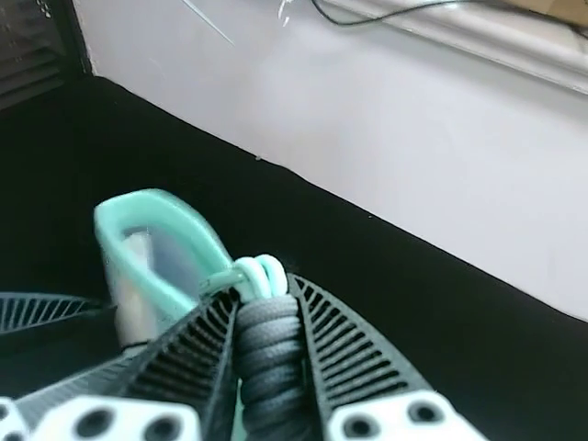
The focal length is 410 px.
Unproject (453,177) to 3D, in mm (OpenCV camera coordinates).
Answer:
(182, -53, 508)

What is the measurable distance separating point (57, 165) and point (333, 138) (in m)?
0.391

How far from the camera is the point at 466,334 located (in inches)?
18.58

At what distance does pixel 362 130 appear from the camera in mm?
548

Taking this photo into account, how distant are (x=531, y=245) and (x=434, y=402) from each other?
0.494m

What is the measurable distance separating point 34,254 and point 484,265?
1.824ft

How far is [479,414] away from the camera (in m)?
0.408

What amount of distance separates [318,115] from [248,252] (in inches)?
8.45

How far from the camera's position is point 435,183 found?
1.728ft

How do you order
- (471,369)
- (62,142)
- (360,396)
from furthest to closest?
1. (62,142)
2. (471,369)
3. (360,396)

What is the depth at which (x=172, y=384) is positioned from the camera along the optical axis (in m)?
0.088

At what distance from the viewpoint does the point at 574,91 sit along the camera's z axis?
397mm

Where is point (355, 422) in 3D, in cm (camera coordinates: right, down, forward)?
(0.9, 3.7, 7.7)

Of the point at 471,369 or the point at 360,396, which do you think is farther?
the point at 471,369

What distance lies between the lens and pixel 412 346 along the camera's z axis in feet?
1.481

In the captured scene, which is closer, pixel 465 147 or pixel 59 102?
pixel 465 147

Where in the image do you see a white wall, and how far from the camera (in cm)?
(413, 139), 50.9 cm

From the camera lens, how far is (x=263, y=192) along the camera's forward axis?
601mm
